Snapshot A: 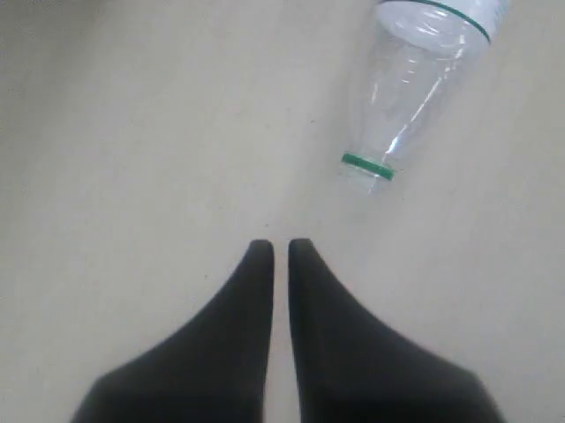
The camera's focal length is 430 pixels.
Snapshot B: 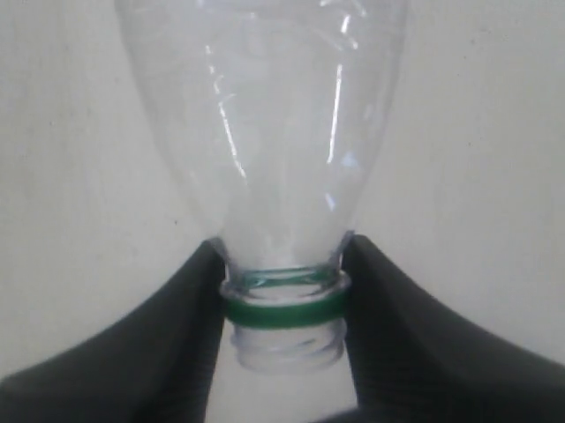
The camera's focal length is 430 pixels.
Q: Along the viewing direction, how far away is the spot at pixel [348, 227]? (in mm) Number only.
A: 242
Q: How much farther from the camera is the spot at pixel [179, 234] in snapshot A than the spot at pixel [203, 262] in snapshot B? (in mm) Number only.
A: 185
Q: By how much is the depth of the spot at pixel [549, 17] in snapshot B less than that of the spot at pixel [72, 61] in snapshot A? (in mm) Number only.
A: 82
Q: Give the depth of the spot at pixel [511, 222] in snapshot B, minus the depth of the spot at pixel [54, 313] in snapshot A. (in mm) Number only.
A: -68
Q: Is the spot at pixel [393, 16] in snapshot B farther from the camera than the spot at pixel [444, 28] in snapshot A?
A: no
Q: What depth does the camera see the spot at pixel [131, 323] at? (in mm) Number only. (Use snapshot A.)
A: 297
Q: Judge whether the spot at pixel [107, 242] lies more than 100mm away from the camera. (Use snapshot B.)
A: yes
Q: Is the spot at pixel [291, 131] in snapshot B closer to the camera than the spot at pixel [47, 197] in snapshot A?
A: yes
